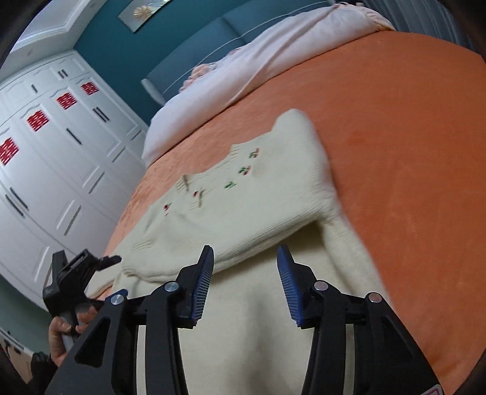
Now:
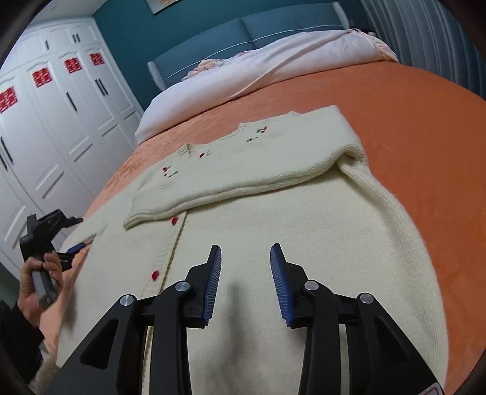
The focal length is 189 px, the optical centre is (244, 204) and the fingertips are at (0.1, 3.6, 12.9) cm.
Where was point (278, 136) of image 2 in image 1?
[269, 164]
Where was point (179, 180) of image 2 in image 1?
[178, 224]
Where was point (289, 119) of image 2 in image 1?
[280, 137]
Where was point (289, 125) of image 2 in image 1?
[279, 146]
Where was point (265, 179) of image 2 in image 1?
[252, 239]
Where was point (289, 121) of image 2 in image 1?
[280, 140]
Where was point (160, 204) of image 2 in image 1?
[165, 256]
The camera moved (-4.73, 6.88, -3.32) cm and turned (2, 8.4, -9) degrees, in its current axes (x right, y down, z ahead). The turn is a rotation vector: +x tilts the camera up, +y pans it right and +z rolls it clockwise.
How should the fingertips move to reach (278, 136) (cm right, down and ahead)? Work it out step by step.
Same point in image 1: (269, 164)
Lens distortion: too large to triangulate
Estimated depth: about 27.7 cm
Right of the camera: about 5.4 cm
Down from the camera: about -10.6 cm
Offset = (right, down, depth) - fingertips = (5.4, -10.6, 27.7) - (0.1, 3.6, 12.9) = (5.3, -14.2, 14.8) cm
Would closing now pinch that exact spot? no
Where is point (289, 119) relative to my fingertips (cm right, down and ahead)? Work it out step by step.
Same point in image 1: (280, 137)
Lens distortion: too large to triangulate
Estimated depth: about 30.4 cm
Right of the camera: about 8.0 cm
Down from the camera: about -15.1 cm
Offset = (right, down, depth) - fingertips = (8.0, -15.1, 30.4) - (0.1, 3.6, 12.9) = (7.9, -18.7, 17.5) cm
Would closing now pinch that exact spot? no
